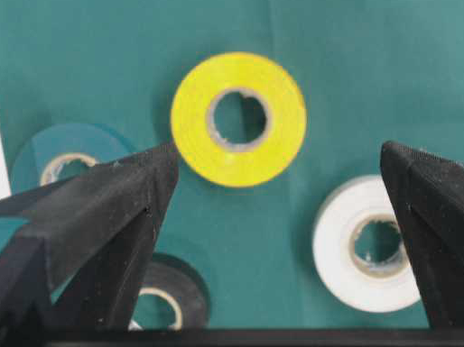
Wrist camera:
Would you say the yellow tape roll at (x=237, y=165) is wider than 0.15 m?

Nope.

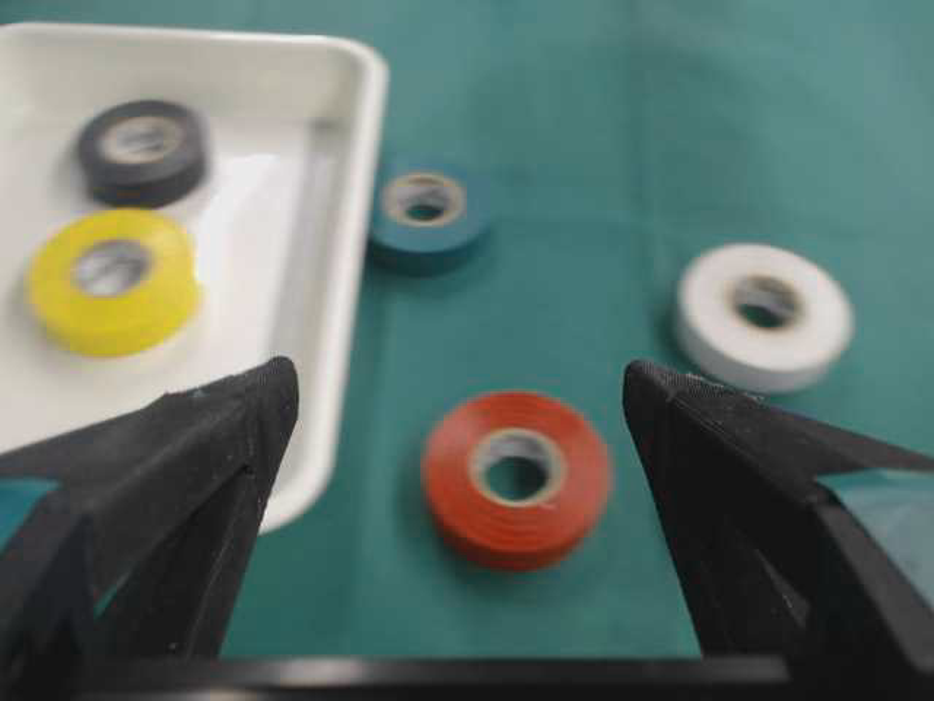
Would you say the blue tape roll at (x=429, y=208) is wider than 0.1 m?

Nope.

